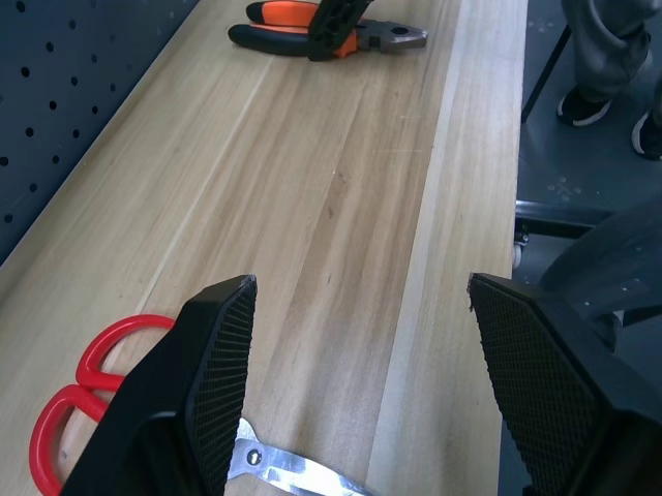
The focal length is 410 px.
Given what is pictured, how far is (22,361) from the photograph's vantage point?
0.719 feet

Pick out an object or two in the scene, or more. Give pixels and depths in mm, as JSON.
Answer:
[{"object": "pliers", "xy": [281, 39], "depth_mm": 305}]

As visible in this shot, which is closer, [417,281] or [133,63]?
[417,281]

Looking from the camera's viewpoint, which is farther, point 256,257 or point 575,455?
point 256,257

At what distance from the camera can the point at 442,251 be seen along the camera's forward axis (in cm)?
22.4

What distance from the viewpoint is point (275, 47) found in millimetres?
309

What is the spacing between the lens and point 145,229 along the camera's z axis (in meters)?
0.249

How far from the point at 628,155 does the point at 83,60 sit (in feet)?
3.922

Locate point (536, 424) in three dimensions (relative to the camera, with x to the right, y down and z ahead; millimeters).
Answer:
(37, 31, 72)

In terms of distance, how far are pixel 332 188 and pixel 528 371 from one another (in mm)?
189

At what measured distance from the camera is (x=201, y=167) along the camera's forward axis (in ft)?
0.879

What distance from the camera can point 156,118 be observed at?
11.51 inches

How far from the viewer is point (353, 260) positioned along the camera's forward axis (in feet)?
0.744

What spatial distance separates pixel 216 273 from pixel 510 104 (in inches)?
8.73

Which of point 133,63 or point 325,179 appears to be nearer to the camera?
point 325,179

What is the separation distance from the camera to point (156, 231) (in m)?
0.247

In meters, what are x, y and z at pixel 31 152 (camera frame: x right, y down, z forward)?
(-0.181, -0.059, 0.243)

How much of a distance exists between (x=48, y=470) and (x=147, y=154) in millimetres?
191
